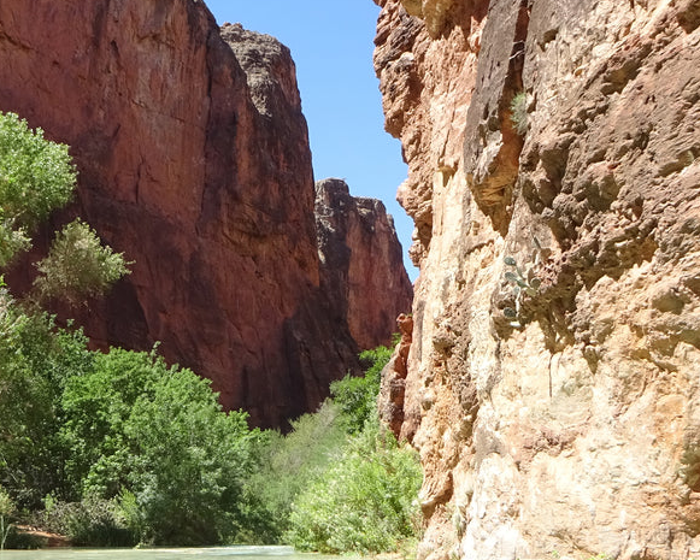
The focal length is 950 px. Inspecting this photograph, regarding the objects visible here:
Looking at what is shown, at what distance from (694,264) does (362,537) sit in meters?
11.0

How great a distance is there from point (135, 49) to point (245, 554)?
107 ft

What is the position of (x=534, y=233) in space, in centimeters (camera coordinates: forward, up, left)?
(1223, 58, -228)

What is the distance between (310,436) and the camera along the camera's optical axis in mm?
36652

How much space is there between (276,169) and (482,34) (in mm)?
39586

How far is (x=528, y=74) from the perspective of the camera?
12.8m

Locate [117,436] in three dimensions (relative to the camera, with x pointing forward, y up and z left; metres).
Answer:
(26.96, -4.55, 6.75)

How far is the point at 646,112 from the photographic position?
10101mm

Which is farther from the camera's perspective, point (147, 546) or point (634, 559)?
point (147, 546)

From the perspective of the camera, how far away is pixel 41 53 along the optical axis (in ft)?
138

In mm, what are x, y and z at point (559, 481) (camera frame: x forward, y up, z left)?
(10956, -2278, -2347)

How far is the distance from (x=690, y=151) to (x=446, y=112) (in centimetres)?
877

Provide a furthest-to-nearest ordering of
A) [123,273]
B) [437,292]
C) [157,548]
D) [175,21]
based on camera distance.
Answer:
[175,21]
[123,273]
[157,548]
[437,292]

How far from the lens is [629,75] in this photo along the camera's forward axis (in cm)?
1057

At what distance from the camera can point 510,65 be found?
13.4 meters

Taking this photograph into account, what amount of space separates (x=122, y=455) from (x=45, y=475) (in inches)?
108

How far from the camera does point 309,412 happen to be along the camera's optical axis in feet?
169

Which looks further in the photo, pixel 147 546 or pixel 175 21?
pixel 175 21

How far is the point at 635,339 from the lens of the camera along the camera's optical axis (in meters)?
10.1

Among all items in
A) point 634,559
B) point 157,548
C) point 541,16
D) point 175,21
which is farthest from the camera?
point 175,21

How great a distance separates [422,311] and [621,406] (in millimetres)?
9548

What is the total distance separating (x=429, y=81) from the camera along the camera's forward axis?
1933 cm

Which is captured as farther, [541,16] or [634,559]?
[541,16]
